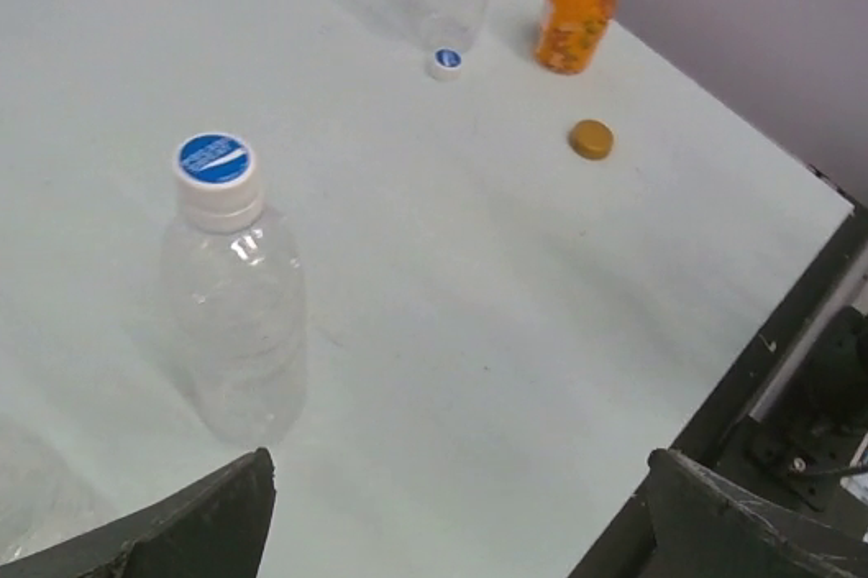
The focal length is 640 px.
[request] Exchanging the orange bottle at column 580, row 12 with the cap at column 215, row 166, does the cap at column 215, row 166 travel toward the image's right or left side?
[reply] right
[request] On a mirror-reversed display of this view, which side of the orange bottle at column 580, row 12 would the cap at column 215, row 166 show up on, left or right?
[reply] right
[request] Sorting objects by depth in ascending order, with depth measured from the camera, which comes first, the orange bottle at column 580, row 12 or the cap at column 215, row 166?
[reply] the cap
